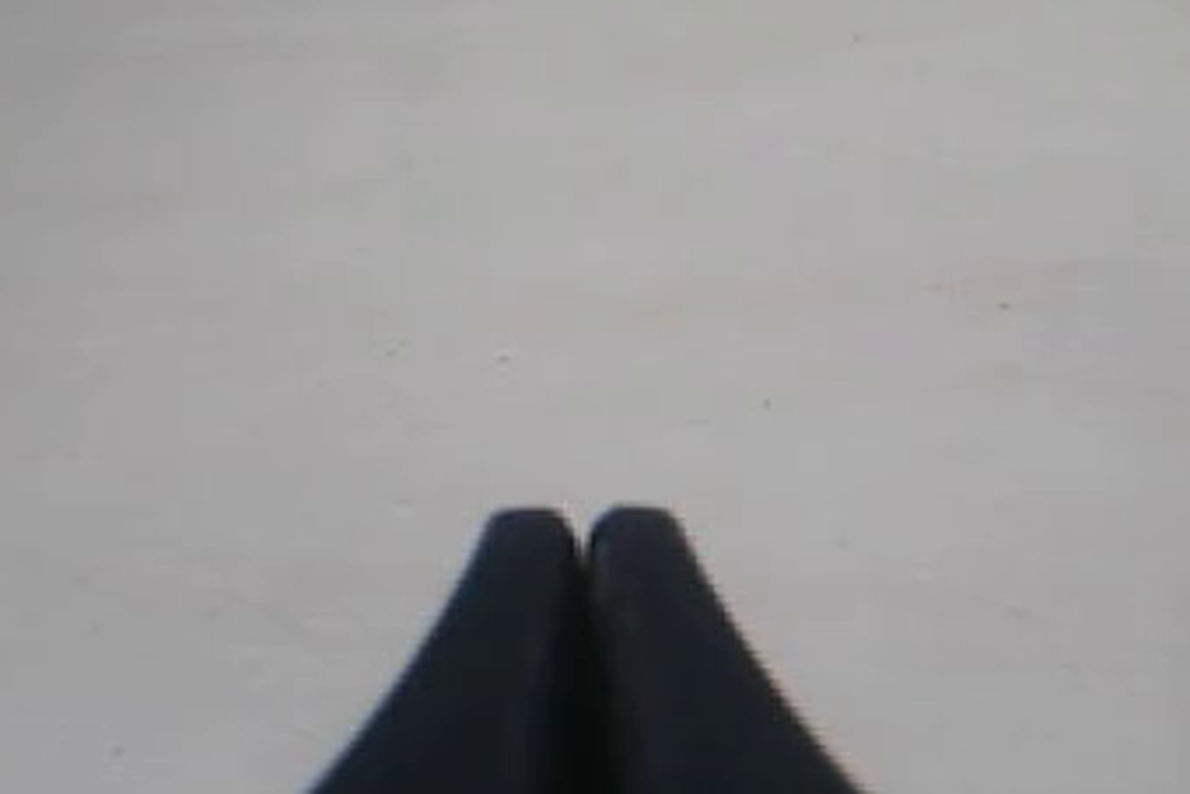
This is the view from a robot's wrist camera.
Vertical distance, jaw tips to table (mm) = 166
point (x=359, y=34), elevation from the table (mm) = 0
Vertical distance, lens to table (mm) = 258
